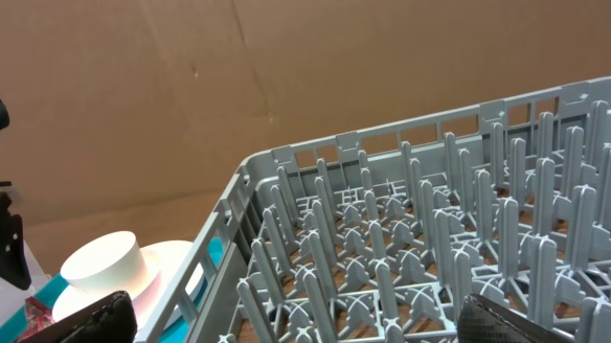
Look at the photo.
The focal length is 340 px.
1. State the lateral offset of the grey dish rack located at (315, 245) with respect to the gripper tips. Use cm. Count right as positive.
+1.7
2. Along the gripper's forward direction, how far do the fingertips have left to the grey dish rack located at (315, 245) (cm)?
18.0
